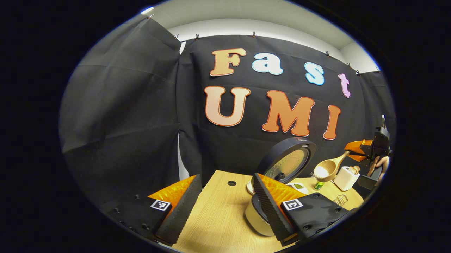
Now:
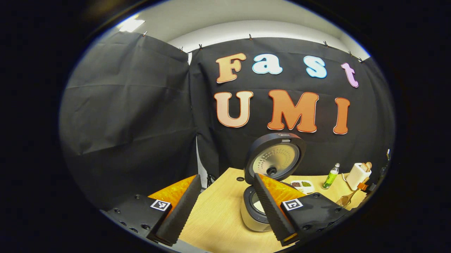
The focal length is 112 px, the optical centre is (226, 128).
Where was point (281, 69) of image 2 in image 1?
[281, 70]
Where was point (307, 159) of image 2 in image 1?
hidden
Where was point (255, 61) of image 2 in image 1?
[255, 58]
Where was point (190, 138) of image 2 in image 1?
[172, 136]
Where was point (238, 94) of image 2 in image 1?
[233, 90]
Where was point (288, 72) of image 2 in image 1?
[288, 75]
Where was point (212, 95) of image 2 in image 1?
[202, 88]
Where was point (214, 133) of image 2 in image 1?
[198, 130]
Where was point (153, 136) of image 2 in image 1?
[131, 133]
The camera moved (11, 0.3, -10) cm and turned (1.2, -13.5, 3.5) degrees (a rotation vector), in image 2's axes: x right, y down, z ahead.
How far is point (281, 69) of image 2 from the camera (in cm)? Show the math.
In image 1: (281, 70)
Lens distortion: too large to triangulate
Estimated depth ~ 63.4 cm
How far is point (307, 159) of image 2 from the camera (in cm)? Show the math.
In image 1: hidden, so can't triangulate
Estimated depth ~ 63.2 cm
